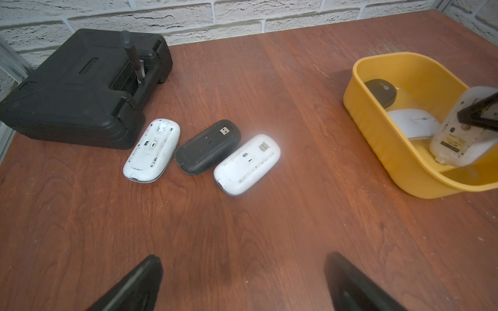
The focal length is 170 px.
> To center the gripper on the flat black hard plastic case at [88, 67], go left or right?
left
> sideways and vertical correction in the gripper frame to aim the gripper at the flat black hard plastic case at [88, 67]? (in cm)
26.8 cm to the left / 8.4 cm up
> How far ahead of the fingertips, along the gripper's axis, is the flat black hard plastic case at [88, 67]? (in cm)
27.0 cm
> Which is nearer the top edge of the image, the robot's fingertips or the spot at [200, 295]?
the robot's fingertips
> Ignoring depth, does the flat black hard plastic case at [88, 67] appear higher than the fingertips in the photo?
yes
